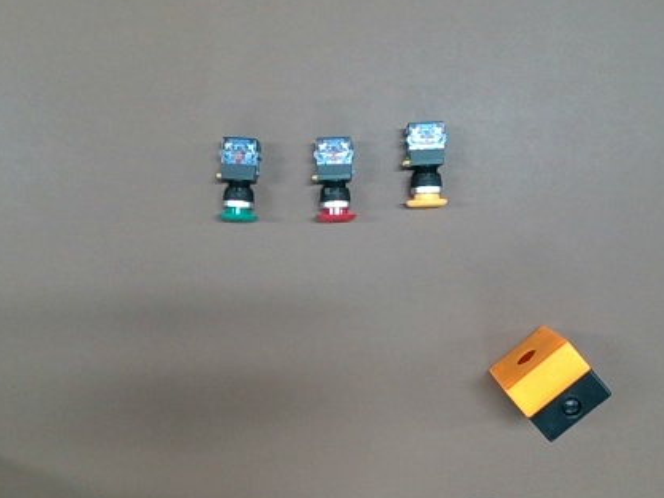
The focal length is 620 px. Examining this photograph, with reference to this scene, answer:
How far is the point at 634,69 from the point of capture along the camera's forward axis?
1.935ft

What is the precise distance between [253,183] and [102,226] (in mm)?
161

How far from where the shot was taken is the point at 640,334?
24.03 inches

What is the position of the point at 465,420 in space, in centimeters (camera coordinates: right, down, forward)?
(13.7, 17.7, 62.5)

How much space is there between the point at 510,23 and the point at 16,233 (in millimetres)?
528

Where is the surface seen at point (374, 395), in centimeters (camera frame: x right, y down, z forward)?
(4.4, 15.1, 62.6)

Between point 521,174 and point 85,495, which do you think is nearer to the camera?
point 521,174

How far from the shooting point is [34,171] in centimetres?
62.0

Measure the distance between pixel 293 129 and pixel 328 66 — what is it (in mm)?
69

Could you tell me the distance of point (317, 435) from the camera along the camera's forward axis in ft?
2.075

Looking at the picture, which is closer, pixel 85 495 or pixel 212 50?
pixel 212 50

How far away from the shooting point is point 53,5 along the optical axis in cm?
60.6

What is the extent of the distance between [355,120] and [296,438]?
32.9 cm

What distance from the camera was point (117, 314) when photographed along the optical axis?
62.9cm

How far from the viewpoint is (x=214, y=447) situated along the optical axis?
2.092 feet

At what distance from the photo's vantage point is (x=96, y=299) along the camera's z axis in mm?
629

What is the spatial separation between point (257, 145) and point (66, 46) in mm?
215

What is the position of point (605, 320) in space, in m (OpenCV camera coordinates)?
(0.273, 0.072, 0.611)

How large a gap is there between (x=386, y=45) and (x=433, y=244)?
0.195 m

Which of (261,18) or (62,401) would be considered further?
(62,401)

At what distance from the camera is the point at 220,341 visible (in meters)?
0.628
